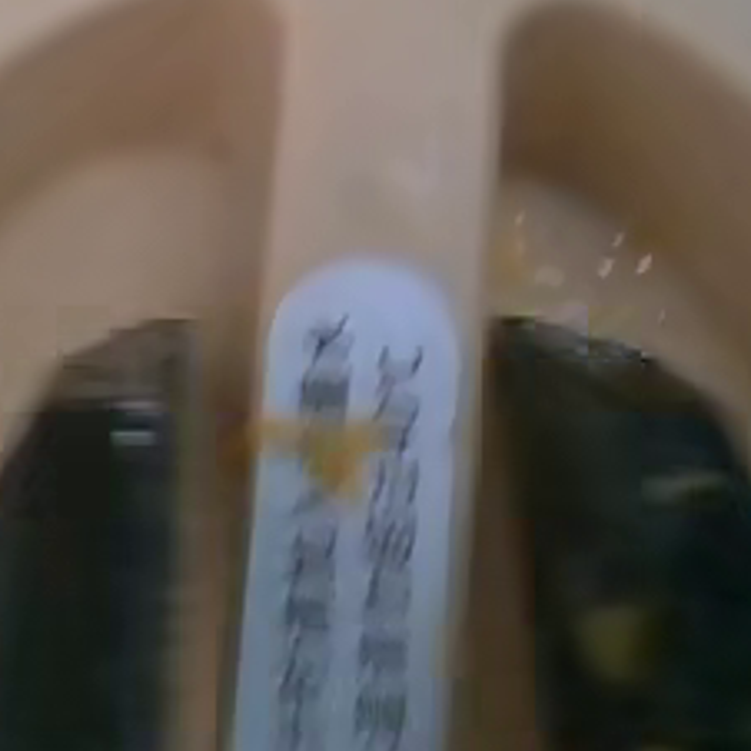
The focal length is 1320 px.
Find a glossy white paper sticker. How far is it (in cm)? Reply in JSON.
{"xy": [350, 583], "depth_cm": 8.3}
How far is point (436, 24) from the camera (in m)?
0.102
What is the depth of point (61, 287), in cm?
11.1
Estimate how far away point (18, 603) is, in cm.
7.2
